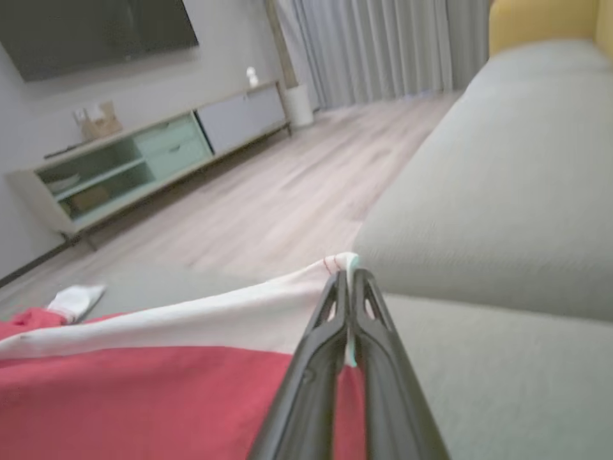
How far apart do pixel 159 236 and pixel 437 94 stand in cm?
273.5

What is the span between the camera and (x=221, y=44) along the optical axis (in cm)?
287.1

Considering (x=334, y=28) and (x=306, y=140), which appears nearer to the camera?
(x=306, y=140)

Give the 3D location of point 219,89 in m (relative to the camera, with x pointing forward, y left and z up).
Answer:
(2.865, 0.719, 1.185)

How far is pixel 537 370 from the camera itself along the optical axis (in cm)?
20.1

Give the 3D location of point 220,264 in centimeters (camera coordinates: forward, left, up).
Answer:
(133.7, 34.7, -14.5)

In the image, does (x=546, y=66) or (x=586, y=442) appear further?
(x=546, y=66)

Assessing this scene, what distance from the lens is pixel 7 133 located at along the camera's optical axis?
1.854 meters

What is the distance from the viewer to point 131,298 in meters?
0.486

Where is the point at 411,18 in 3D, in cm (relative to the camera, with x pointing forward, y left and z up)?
(294.2, -97.6, 196.3)

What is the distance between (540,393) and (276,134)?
3.390 metres

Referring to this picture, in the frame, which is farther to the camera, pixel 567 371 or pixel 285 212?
pixel 285 212

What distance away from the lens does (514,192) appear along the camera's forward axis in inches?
17.29

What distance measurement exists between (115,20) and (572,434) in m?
2.767

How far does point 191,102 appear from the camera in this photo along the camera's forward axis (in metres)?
2.666

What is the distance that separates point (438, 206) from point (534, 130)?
34.6 cm

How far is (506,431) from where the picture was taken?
0.557ft

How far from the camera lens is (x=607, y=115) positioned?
0.587 meters

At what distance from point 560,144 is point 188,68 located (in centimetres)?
274.1

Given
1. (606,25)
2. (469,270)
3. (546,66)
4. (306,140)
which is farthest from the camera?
(306,140)

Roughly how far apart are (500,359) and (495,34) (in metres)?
2.584

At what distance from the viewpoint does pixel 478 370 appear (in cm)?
21.4

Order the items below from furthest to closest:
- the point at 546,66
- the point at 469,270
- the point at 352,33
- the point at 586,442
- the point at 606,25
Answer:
the point at 352,33 → the point at 606,25 → the point at 546,66 → the point at 469,270 → the point at 586,442
